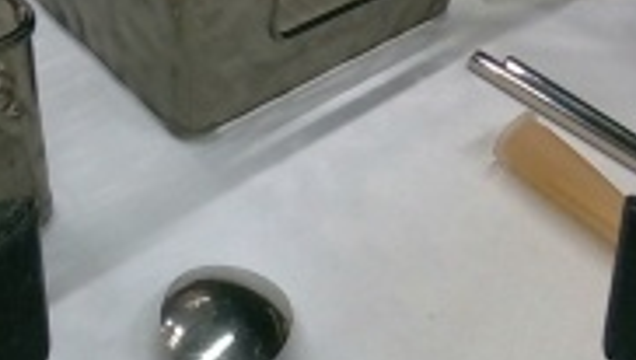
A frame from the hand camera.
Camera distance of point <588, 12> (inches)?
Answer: Close to 14.2 in.
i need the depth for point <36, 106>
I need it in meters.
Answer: Somewhere near 0.198 m.
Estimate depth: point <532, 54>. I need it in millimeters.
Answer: Maybe 333 mm.
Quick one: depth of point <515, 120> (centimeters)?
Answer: 27.8 cm from the camera.
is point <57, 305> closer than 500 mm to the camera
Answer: yes
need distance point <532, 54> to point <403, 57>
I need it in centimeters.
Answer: Approximately 5.9 cm.
